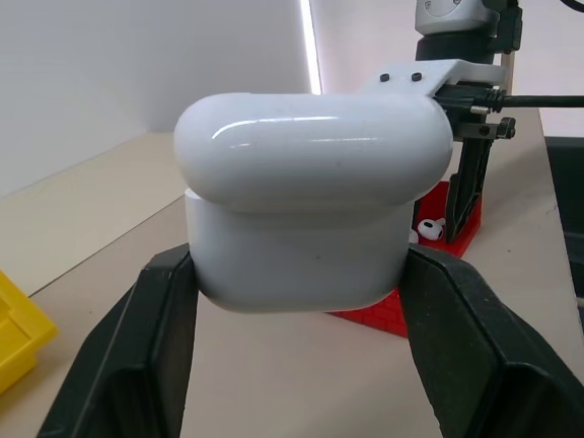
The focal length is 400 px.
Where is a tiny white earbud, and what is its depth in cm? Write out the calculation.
Pixel: (432, 230)
Opposite edges: (418, 230), (442, 229)
Span in pixels = sqrt((442 - 418)**2 + (230 - 229)**2) = 24 px
Physical span ~ 1.7 cm
Depth = focal length * physical span / span in pixels = 400 * 1.7 / 24 = 28.3 cm
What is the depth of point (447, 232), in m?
0.278
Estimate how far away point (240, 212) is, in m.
0.081
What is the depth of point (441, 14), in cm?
23.9
